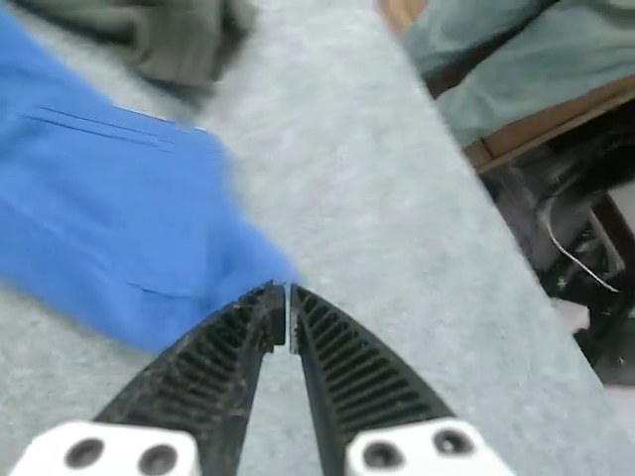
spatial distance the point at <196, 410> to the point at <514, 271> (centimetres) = 33
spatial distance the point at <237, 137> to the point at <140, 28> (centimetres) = 8
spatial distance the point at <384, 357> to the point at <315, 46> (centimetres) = 29
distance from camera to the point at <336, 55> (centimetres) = 34
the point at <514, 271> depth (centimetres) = 36
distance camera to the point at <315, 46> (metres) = 0.34
